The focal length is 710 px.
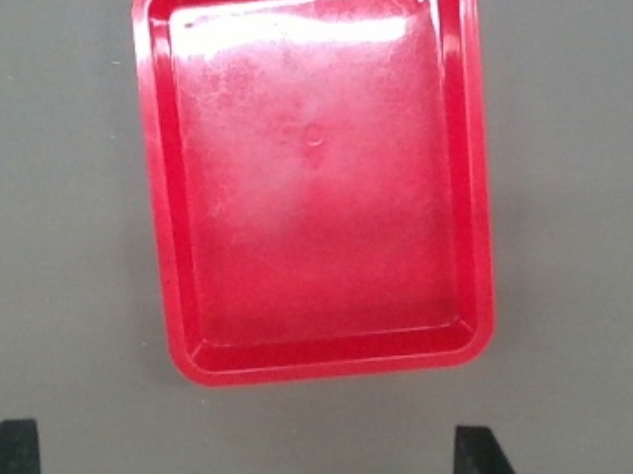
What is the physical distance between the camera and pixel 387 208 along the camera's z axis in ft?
1.918

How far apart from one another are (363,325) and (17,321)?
29.4 cm

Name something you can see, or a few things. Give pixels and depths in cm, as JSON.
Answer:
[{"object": "red tray", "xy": [323, 181], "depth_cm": 57.9}]

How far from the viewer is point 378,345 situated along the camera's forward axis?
0.595 m

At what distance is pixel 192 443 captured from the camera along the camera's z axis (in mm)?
622

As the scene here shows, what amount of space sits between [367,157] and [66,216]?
25.4cm

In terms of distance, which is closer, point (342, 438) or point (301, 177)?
point (301, 177)

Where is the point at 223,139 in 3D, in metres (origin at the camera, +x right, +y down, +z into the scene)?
(-0.076, -0.080, 0.570)

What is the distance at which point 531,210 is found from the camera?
588mm

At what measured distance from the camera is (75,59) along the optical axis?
0.557 m

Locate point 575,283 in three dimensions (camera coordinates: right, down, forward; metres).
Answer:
(0.217, 0.038, 0.602)

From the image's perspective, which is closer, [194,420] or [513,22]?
[513,22]

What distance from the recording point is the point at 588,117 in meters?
0.575

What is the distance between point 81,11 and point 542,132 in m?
0.386

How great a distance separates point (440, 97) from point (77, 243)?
32.3 cm

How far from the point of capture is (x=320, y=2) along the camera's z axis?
0.551 m

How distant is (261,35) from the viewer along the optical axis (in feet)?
1.821
